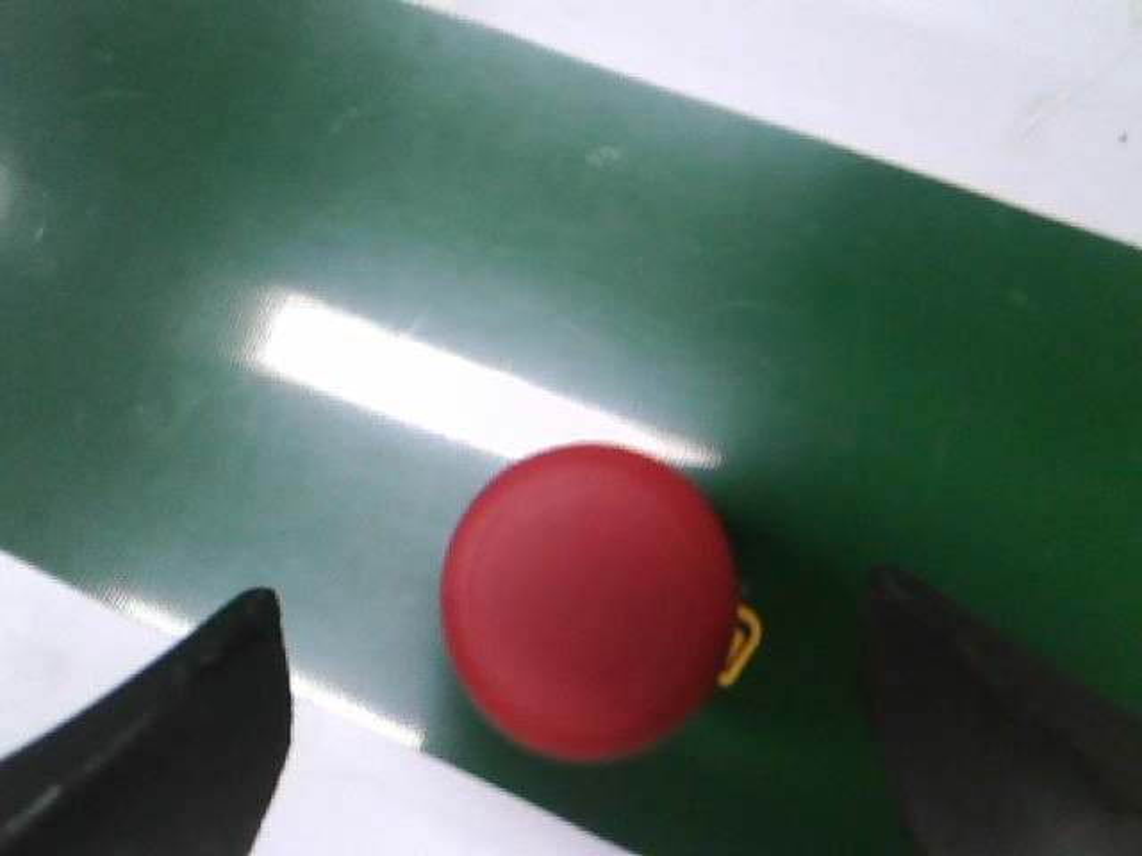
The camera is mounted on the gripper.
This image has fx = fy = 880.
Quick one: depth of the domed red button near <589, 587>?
117 millimetres
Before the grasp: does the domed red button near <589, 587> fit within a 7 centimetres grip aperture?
yes
